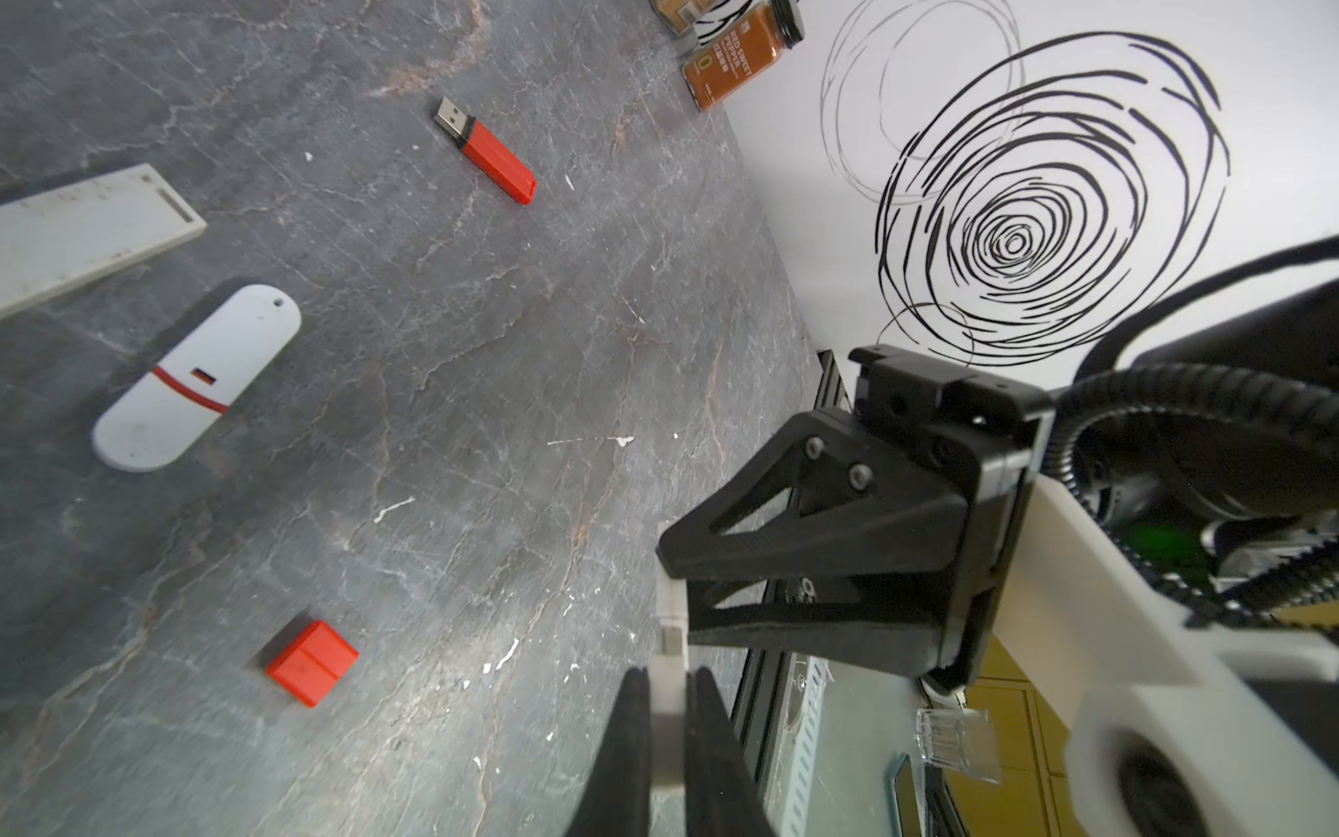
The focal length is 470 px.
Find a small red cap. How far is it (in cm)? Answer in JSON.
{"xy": [318, 658], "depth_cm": 13.9}
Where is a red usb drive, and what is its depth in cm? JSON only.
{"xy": [476, 141], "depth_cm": 22.3}
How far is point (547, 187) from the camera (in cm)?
27.0
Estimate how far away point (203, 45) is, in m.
0.151
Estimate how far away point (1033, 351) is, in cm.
60.1
